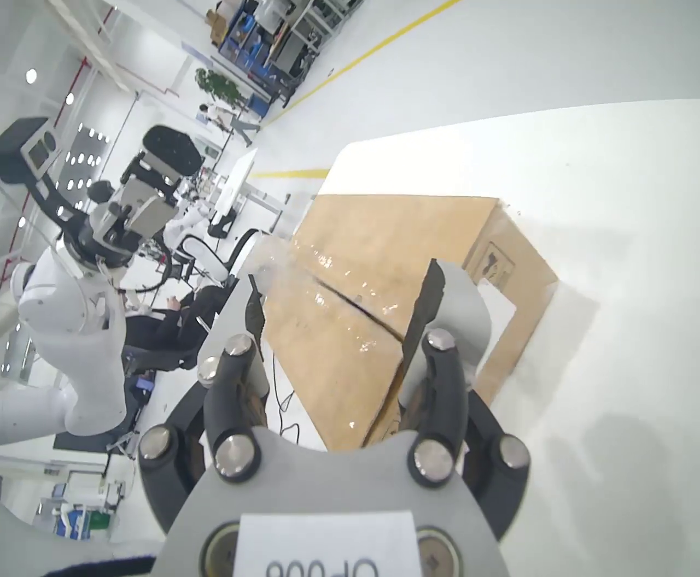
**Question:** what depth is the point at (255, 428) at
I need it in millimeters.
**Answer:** Roughly 64 mm

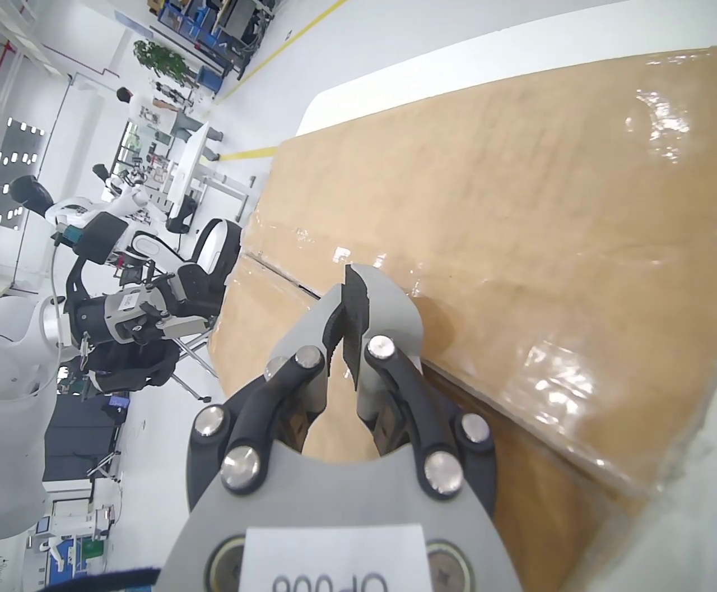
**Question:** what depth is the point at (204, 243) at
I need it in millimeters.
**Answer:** Roughly 2079 mm

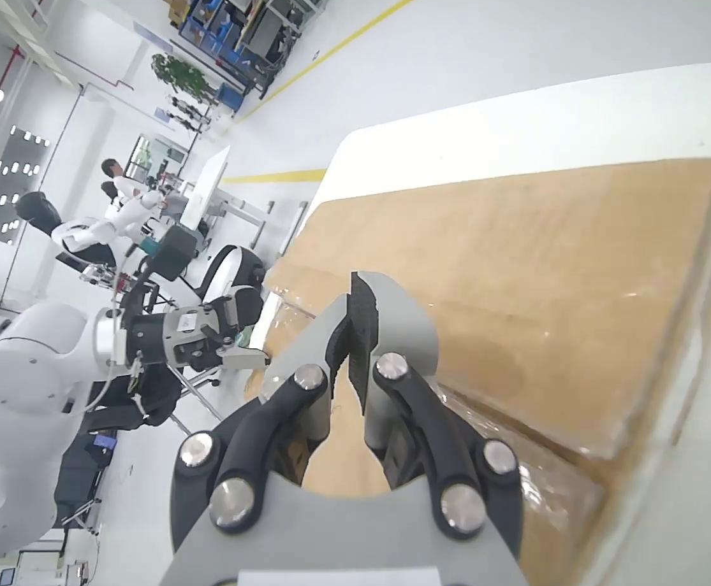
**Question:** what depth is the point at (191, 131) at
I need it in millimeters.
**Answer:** Roughly 6039 mm

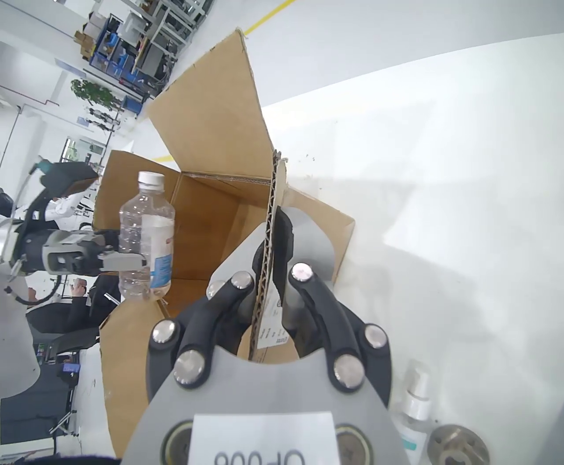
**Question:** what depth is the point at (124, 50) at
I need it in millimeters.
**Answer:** Roughly 4344 mm

